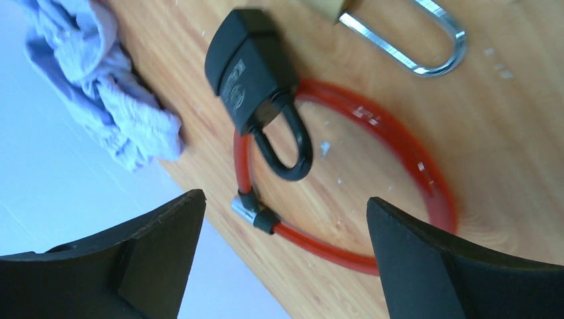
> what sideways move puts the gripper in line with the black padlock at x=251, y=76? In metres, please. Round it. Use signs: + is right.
-0.02
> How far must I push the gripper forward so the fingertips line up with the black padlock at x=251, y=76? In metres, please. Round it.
0.04
